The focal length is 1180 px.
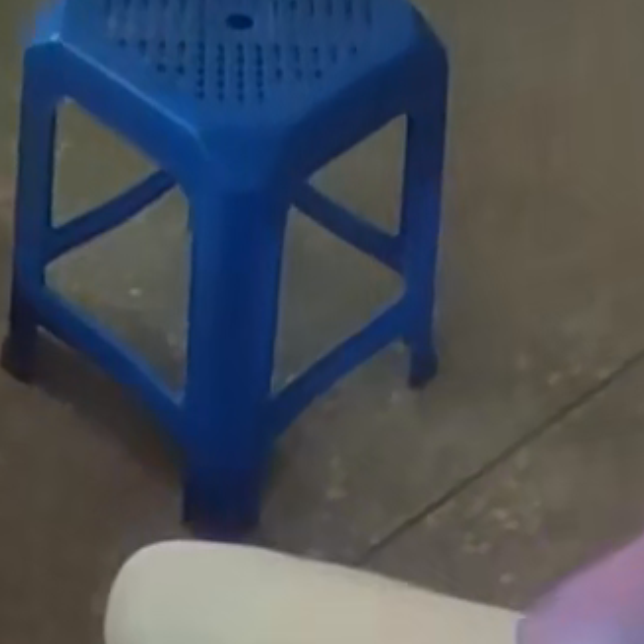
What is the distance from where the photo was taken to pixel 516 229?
1.389 metres

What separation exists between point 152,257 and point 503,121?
413 millimetres

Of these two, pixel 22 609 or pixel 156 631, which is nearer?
pixel 156 631

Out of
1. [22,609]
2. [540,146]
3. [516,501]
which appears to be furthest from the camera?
[540,146]

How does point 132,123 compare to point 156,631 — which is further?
point 132,123

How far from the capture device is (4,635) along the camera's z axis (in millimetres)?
1068

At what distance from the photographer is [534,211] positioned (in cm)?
140.5

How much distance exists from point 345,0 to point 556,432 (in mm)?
505

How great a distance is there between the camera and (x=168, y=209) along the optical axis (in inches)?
50.50

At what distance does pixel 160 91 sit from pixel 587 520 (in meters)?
0.596

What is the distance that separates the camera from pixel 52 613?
42.19 inches

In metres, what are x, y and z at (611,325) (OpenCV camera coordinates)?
(0.357, 0.006, 1.500)

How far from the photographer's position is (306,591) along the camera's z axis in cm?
56.8

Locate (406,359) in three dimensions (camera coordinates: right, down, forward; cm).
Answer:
(9.5, 4.3, 135.4)

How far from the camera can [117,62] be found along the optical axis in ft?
3.147

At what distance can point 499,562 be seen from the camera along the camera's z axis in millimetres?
1146

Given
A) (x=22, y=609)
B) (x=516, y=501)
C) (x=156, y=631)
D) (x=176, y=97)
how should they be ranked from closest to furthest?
(x=156, y=631), (x=176, y=97), (x=22, y=609), (x=516, y=501)

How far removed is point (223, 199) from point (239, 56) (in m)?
0.129

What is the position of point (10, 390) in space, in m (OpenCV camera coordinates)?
(-0.338, 0.074, 1.266)

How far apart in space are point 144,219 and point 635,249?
0.627 meters

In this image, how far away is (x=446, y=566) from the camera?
1151 mm

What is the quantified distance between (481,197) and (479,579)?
0.433 m

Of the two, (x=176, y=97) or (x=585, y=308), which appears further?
(x=585, y=308)
